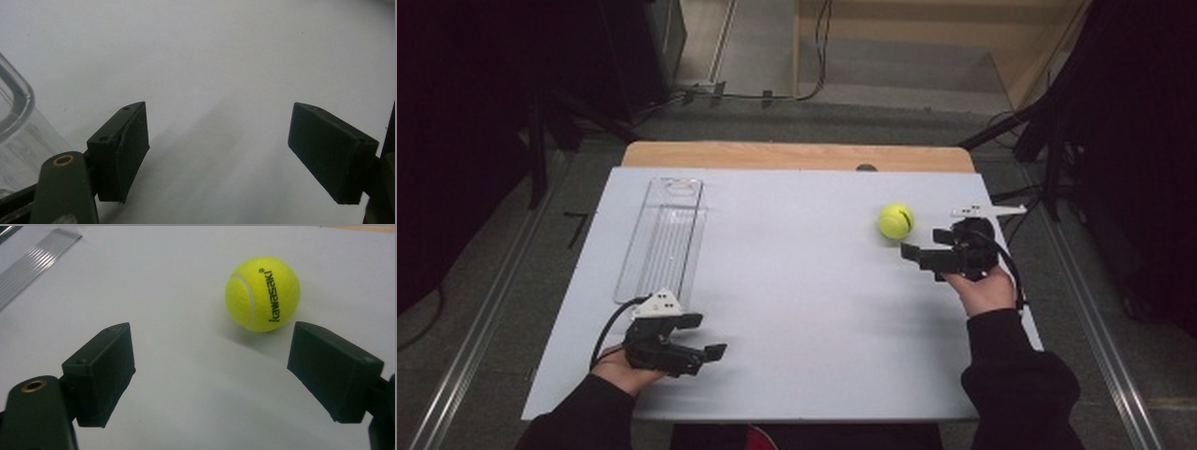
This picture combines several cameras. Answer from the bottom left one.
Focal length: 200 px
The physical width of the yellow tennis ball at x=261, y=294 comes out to 0.062 metres.
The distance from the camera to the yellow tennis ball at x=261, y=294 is 0.158 metres.
